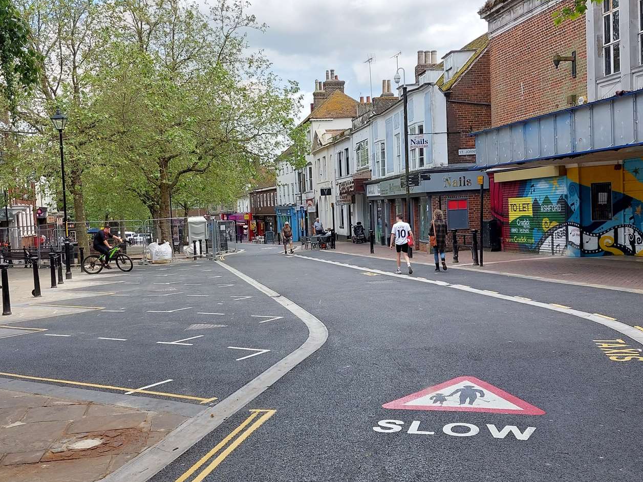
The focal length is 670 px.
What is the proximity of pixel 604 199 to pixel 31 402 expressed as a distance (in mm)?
19035

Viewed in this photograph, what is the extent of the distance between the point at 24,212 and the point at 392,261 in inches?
1906

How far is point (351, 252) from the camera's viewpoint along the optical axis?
33.0 metres

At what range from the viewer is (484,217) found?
28.8 metres

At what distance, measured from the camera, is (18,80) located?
7.66 meters

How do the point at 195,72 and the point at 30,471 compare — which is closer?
the point at 30,471

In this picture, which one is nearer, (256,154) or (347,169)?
(256,154)

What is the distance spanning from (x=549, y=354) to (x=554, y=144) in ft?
40.1

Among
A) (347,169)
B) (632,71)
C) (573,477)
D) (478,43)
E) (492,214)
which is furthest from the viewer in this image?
(347,169)

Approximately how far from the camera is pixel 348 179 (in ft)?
159

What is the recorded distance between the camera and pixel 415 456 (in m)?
4.29

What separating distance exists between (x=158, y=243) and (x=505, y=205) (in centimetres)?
1514

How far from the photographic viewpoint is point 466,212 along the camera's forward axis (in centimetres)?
2877

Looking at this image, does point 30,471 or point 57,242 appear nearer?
point 30,471

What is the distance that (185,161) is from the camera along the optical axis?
101ft

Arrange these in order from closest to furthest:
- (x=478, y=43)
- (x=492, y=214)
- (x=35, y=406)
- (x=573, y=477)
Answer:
(x=573, y=477), (x=35, y=406), (x=492, y=214), (x=478, y=43)

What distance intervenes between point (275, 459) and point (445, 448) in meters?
1.11

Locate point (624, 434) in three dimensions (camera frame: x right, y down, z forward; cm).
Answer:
(201, 129, 463)

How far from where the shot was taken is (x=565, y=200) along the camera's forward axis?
22151 mm

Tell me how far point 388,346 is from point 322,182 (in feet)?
165

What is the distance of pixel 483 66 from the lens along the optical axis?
1196 inches

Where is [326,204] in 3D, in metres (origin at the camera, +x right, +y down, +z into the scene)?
(0.37, -3.06, 56.85)

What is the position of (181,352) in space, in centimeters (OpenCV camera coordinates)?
(-167, 133, 790)
